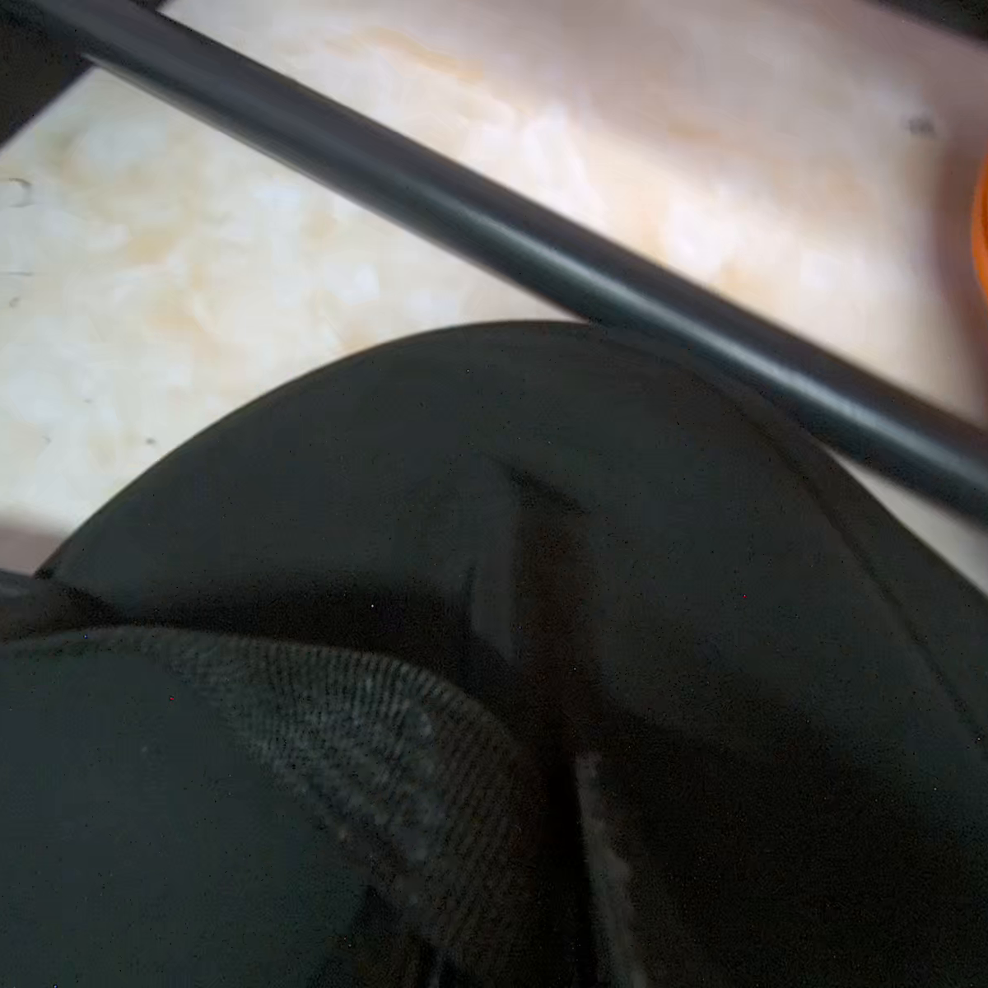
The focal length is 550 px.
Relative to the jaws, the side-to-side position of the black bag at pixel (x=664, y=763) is 2.9 centimetres right.
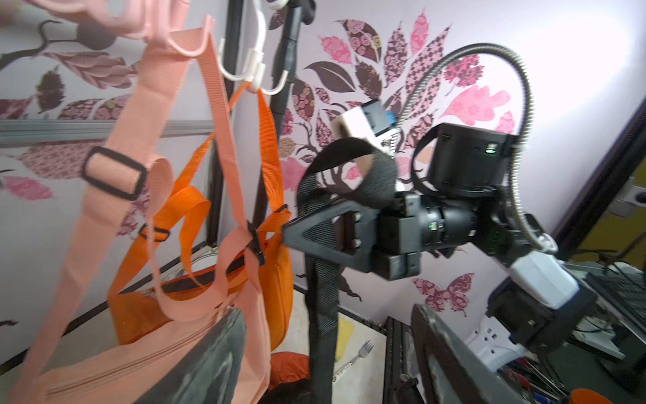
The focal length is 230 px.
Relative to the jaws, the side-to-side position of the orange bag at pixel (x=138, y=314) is 25.8 centimetres left.
